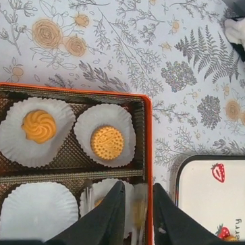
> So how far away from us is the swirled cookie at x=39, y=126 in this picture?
36.2 cm.
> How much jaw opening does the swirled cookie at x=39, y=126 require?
3.8 cm.
